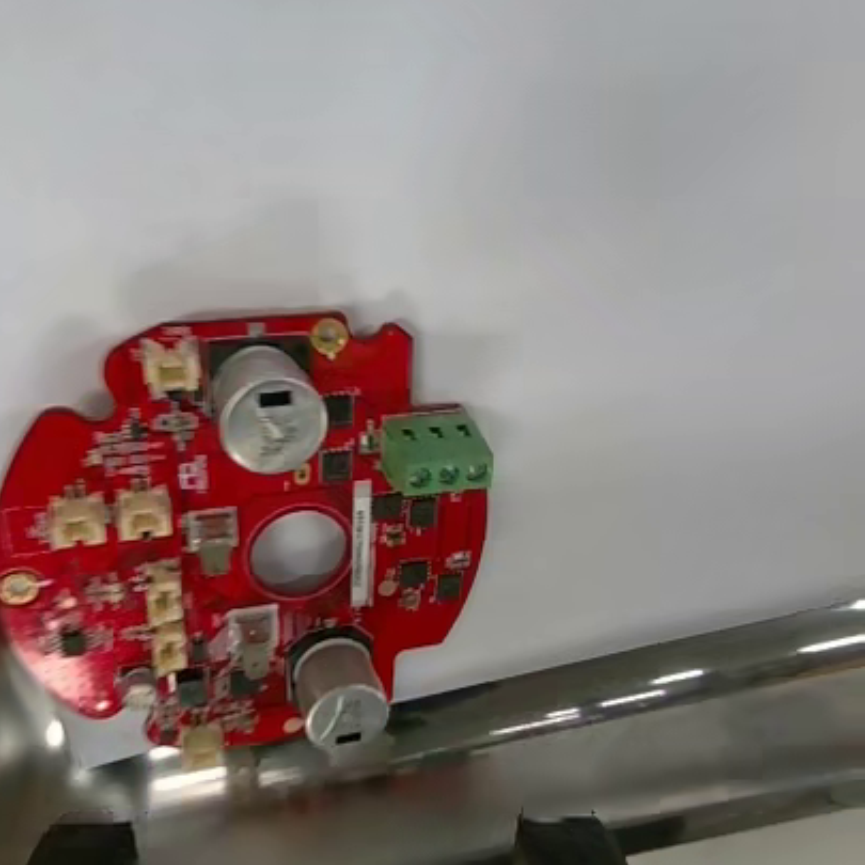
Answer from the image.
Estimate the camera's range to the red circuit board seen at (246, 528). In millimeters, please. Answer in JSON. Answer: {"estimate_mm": 150}
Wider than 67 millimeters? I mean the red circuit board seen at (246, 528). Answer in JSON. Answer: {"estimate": true}
